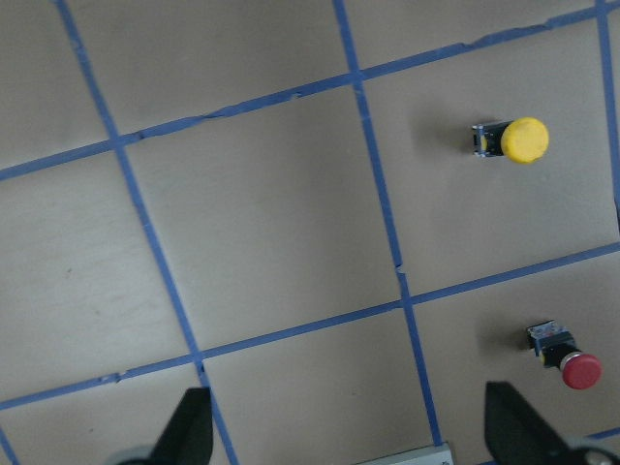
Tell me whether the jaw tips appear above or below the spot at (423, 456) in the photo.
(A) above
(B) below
A

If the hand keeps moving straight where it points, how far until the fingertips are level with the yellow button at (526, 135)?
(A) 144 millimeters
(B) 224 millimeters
B

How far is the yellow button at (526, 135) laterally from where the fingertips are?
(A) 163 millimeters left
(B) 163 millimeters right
B

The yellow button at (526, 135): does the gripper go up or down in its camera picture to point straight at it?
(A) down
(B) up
B

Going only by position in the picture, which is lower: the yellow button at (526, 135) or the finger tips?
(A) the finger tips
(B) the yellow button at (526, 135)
A

